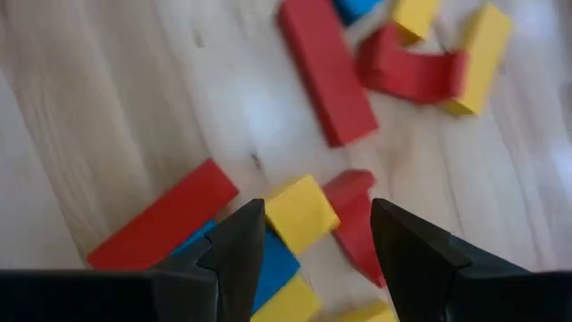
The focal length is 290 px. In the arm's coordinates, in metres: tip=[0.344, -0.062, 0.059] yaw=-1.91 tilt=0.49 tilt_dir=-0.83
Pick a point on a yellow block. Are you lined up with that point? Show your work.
Yellow block: at (299, 213)
Going straight down, the gripper lands at: (291, 203)
Offset right in the picture ≈ 0.004 m
Offset up in the picture ≈ -0.005 m
Picture right, in the arm's axes = (cos(yaw), sin(yaw)) = (cos(-1.91), sin(-1.91)) = (-0.333, -0.943)
Picture up, in the arm's axes = (-sin(yaw), cos(yaw)) = (0.943, -0.333)
Move = offset right * picture right + offset up * picture up = 0.004 * (-0.333, -0.943) + (-0.005) * (0.943, -0.333) = (-0.006, -0.002) m
New position = tip + move = (0.344, -0.062) + (-0.006, -0.002) = (0.338, -0.064) m
Distance to move = sqrt((-0.006)^2 + (-0.002)^2) = 0.006 m
Lined up (within 0.02 m)? 0.006 < 0.02, so yes
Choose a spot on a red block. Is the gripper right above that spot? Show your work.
Red block: at (356, 224)
Going straight down, the gripper lands at: (291, 203)
Offset right in the picture ≈ 0.044 m
Offset up in the picture ≈ -0.014 m
Picture right, in the arm's axes = (cos(yaw), sin(yaw)) = (cos(-1.91), sin(-1.91)) = (-0.333, -0.943)
Picture up, in the arm's axes = (-sin(yaw), cos(yaw)) = (0.943, -0.333)
Move = offset right * picture right + offset up * picture up = 0.044 * (-0.333, -0.943) + (-0.014) * (0.943, -0.333) = (-0.028, -0.037) m
New position = tip + move = (0.344, -0.062) + (-0.028, -0.037) = (0.316, -0.099) m
Distance to move = sqrt((-0.028)^2 + (-0.037)^2) = 0.046 m
Lined up (within 0.02 m)? 0.046 >= 0.02, so no
